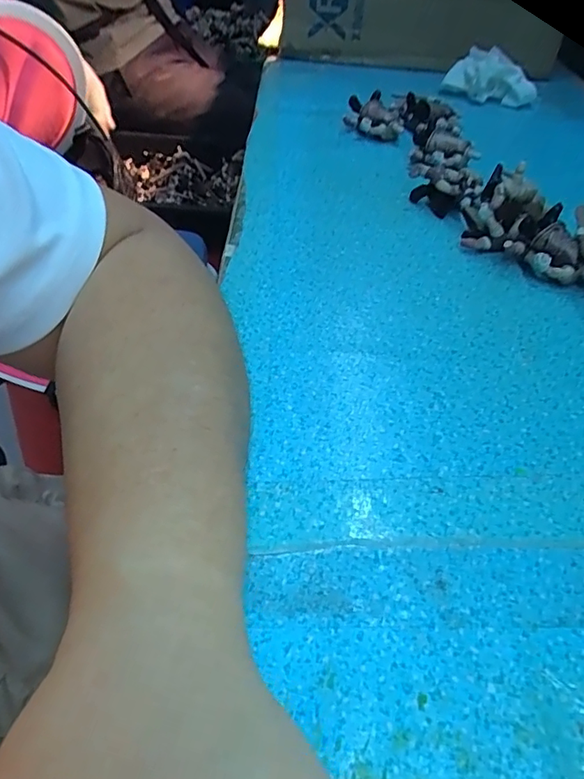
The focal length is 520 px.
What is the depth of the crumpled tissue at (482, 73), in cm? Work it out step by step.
Opposite edges: (451, 66), (537, 95)
Physical size ≈ 10.3 cm
Size in pixels = √((537 - 451)² + (95 - 66)²) = 91 px
Distance from the camera = focal length · physical size / size in pixels = 520 · 10.3 / 91 = 58.9 cm
